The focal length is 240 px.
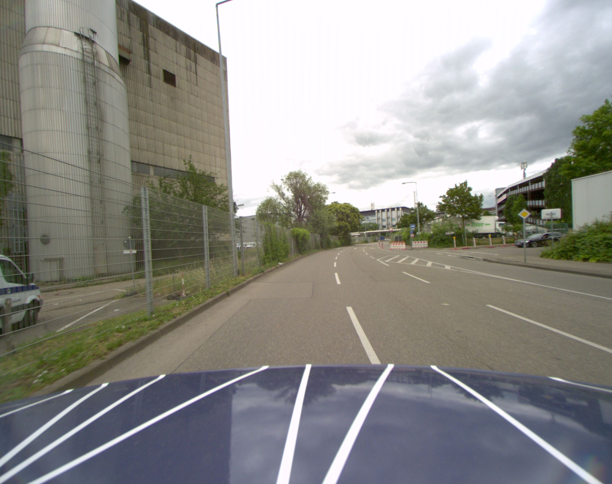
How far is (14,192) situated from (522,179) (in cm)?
9774

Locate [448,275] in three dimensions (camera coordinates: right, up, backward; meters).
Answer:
(6.13, -1.43, -10.36)

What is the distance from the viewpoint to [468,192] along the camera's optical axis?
3292cm

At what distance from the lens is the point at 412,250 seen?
2924 centimetres

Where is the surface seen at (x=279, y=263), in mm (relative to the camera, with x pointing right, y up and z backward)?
(-1728, -1402, -15824)

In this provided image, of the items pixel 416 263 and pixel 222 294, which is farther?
pixel 416 263

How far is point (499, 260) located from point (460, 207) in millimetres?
21086

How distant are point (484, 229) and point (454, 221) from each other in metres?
4.50

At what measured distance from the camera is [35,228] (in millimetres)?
16809

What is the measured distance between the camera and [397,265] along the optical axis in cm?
1462

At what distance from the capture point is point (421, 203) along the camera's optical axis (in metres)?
45.3

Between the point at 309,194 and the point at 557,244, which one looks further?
the point at 309,194

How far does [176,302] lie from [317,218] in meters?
36.4

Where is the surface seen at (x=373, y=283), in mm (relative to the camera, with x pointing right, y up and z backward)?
(2515, -1531, -8939)

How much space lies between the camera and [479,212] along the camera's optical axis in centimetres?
3374

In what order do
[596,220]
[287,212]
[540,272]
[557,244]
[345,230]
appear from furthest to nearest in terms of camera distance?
[345,230], [287,212], [557,244], [596,220], [540,272]

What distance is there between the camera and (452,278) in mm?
9450

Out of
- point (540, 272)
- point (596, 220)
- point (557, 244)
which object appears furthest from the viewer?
point (557, 244)

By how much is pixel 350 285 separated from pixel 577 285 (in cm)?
733

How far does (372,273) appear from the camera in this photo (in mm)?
11467

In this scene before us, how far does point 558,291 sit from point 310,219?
3360 centimetres

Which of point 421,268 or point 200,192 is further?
point 200,192

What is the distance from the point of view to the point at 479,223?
3609 centimetres
